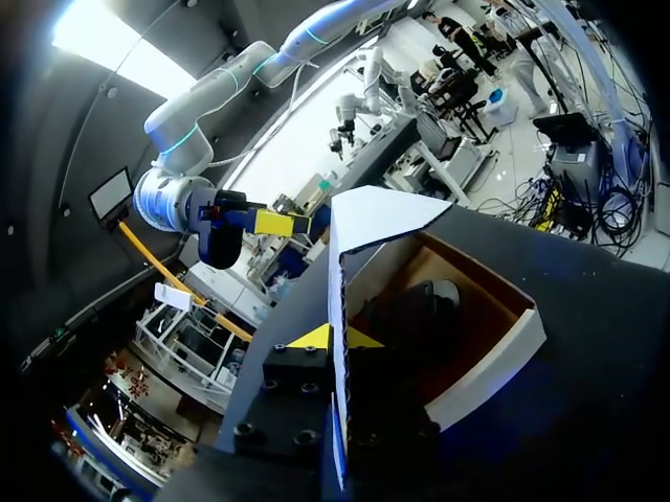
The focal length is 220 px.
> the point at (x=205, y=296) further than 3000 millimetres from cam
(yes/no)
yes
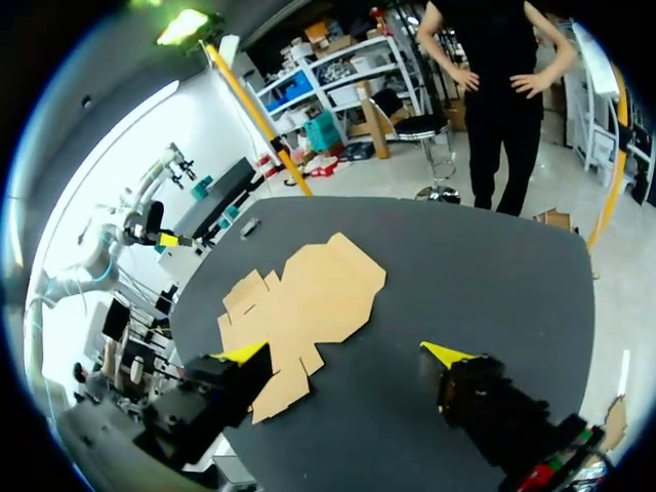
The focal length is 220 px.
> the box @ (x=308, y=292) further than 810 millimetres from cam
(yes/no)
no
